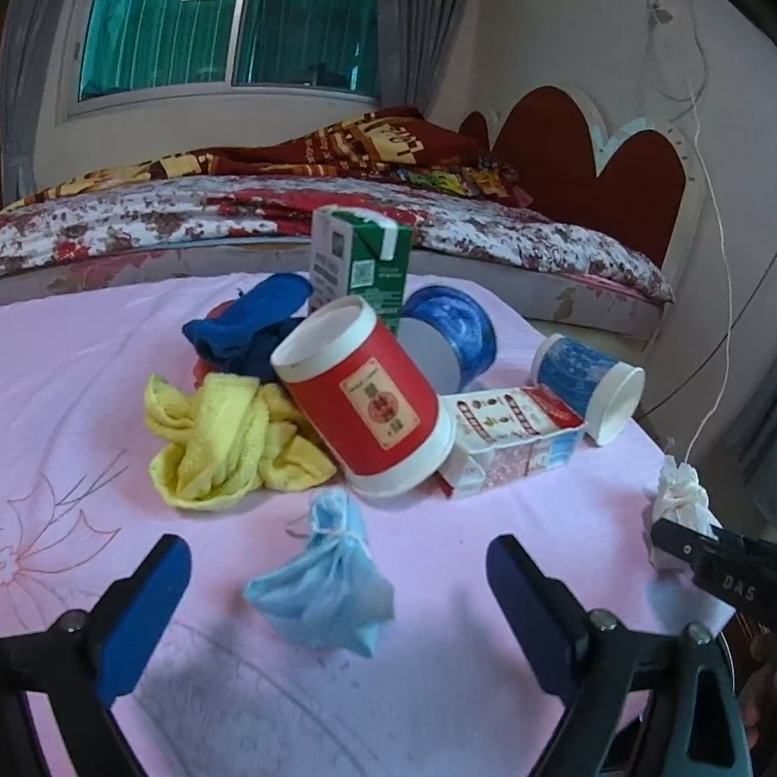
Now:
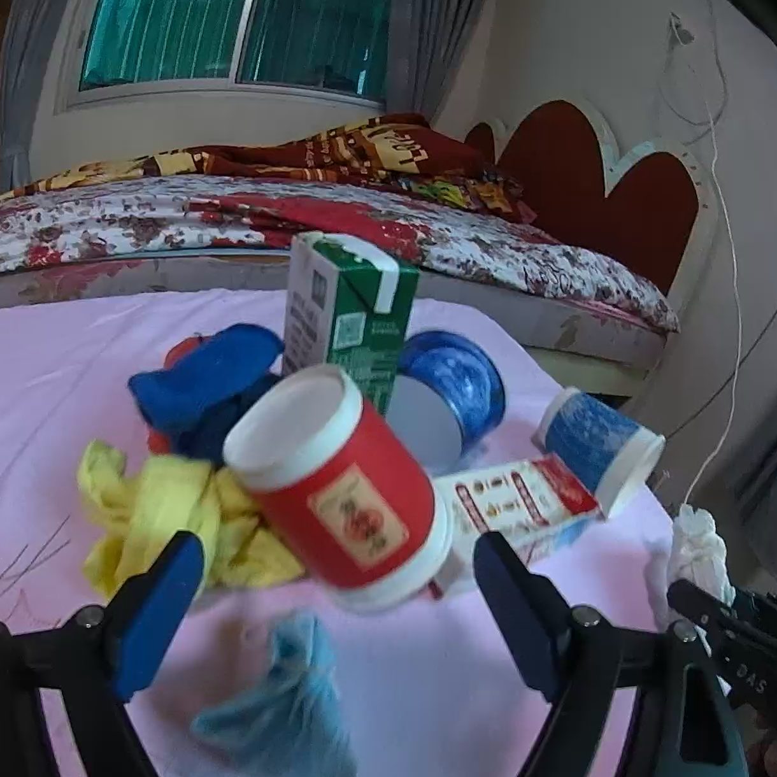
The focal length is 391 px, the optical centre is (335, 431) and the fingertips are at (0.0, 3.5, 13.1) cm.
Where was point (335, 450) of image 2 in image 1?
[358, 345]
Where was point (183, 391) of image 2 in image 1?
[236, 322]
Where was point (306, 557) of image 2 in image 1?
[337, 451]
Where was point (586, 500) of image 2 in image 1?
[573, 418]
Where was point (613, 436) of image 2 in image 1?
[595, 368]
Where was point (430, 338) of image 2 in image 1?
[429, 292]
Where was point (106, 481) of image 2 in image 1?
[169, 397]
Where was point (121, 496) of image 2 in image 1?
[184, 406]
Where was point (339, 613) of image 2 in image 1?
[366, 506]
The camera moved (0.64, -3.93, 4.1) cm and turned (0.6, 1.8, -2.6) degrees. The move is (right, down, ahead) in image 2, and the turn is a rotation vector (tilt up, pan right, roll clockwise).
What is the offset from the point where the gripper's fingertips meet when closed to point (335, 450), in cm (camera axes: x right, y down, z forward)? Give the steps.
Same point in image 1: (358, 345)
Lens distortion: small
Corrected for the turn = (358, 345) rotated by (-0.6, -1.8, 2.6) degrees = (349, 350)
Shift in y = 350 - 450 = -100 px
Pixels from centre = 350 - 431 = -81 px
Depth = (focal length * move down - pixels from centre * move ahead) / shift = (391 * (-3.93) - (-81) * 4.1) / (-100) = (-1536.63 - (-332.1)) / (-100) = -1204.53 / (-100) = 12.0 cm
Right of the camera = (x - centre x) * depth / focal length = (335 - 335) * 12.0 / 391 = 0.0 cm
Down from the camera = (y - centre y) * depth / focal length = (450 - 431) * 12.0 / 391 = 0.6 cm
From the fingertips = (right, down, depth) - fingertips = (0.0, 0.6, 12.0) - (0.0, 3.5, 13.1) = (0.0, -2.9, -1.1) cm
Between the fingers? no
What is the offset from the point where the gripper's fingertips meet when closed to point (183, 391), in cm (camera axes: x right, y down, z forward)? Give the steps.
Same point in image 1: (236, 322)
Lens distortion: too large to triangulate
Estimated depth: about 14.6 cm
Right of the camera: about -6.0 cm
Down from the camera: about -1.6 cm
From the fingertips = (right, down, depth) - fingertips = (-6.0, -1.6, 14.6) - (0.0, 3.5, 13.1) = (-6.0, -5.1, 1.5) cm
Between the fingers? no
